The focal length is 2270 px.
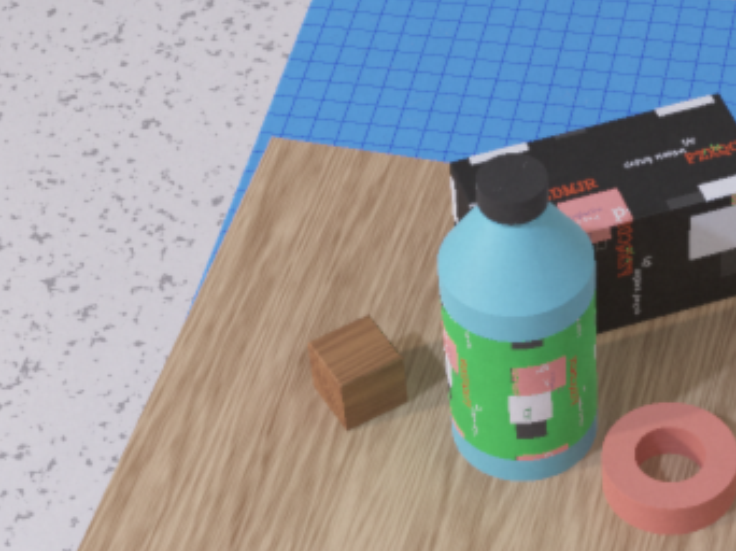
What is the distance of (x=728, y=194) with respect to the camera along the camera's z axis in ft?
3.427

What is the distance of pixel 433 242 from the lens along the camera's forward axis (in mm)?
1140

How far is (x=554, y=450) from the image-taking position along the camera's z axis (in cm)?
101.8

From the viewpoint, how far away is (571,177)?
3.478ft

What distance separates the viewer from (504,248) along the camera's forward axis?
945 millimetres

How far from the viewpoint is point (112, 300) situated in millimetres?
2029

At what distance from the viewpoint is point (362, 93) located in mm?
1226

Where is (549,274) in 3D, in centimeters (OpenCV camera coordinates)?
(7.6, 0.0, 94.9)

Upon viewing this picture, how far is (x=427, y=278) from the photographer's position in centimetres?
112.3

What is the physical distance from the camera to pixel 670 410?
1027mm
